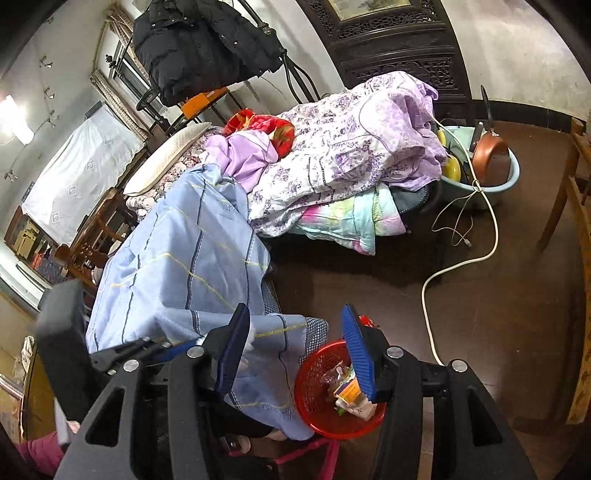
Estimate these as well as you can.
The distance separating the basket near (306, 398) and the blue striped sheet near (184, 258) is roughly 37.5 centimetres.
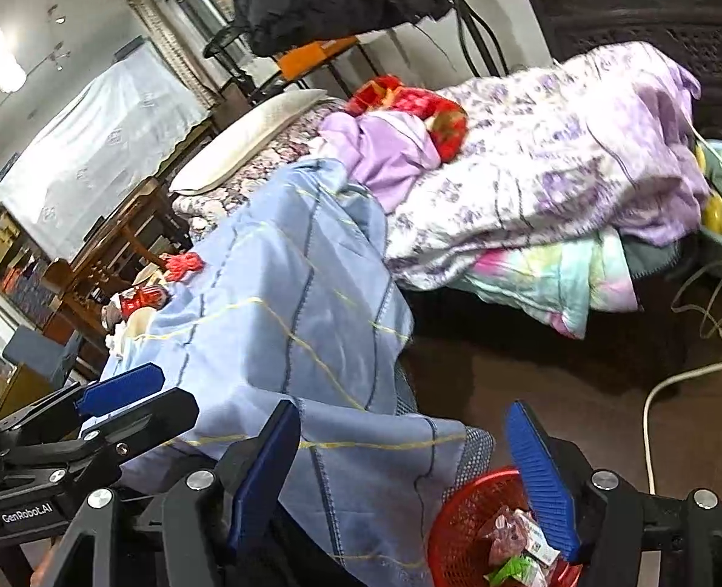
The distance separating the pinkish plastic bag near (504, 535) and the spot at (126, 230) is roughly 147.4 centimetres.
